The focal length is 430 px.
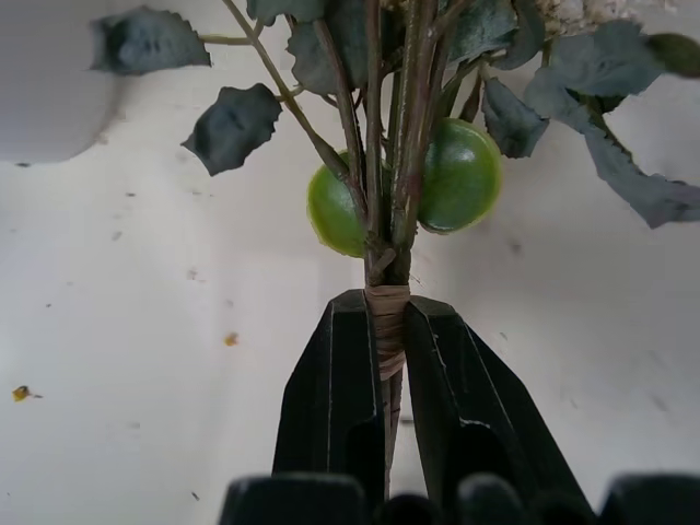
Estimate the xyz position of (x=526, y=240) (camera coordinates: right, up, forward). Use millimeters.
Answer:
(60, 7, 143)

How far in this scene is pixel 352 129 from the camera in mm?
95

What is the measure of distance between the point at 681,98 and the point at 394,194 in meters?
0.103

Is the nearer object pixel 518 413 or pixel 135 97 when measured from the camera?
pixel 518 413

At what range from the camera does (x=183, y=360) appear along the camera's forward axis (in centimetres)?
16.9

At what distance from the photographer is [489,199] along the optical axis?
0.099m

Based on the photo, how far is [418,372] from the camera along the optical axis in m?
0.081

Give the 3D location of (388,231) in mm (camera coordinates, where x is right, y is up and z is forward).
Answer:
(10, 7, 98)

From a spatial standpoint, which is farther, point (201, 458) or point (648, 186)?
point (201, 458)

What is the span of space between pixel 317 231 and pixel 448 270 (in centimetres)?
5.9

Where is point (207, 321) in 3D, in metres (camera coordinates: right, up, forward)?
(-0.053, -0.023, 0.166)

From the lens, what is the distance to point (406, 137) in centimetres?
9.0

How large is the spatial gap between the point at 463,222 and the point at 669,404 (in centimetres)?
10.8

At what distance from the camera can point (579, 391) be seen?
146 millimetres

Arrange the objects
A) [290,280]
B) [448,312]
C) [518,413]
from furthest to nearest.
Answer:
1. [290,280]
2. [448,312]
3. [518,413]

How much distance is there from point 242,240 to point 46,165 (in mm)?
89

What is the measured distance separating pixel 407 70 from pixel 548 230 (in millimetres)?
81

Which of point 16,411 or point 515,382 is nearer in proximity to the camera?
point 515,382

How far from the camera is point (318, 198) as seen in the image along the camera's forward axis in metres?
0.105

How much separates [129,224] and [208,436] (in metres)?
0.089

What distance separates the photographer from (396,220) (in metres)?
0.097

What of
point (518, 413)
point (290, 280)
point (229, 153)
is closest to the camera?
point (518, 413)

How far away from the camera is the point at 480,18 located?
91mm
